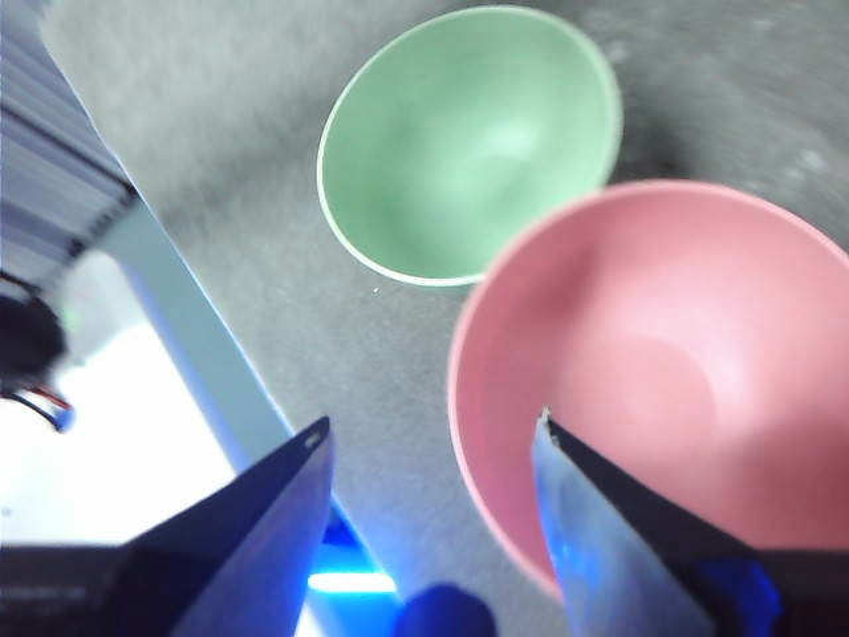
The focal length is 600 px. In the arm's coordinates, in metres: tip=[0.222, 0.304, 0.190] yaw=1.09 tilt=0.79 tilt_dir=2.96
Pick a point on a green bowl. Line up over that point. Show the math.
Green bowl: at (471, 140)
Going straight down, the gripper lands at: (536, 500)
Error right in the image ≈ -0.024 m
Error up in the image ≈ 0.200 m
Image right, in the arm's axes = (cos(yaw), sin(yaw)) = (cos(1.09), sin(1.09)) = (0.462, 0.887)
Image up, in the arm's axes = (-sin(yaw), cos(yaw)) = (-0.887, 0.462)
Move = error right × image right + error up × image up = -0.024 × (0.462, 0.887) + 0.200 × (-0.887, 0.462) = (-0.188, 0.071) m
Target = tip + move = (0.222, 0.304) + (-0.188, 0.071) = (0.034, 0.375) m
Length of the move = √((-0.188)² + 0.071²) = 0.201 m
Lined up before moving (within 0.02 m)? 0.201 ≥ 0.02, so no
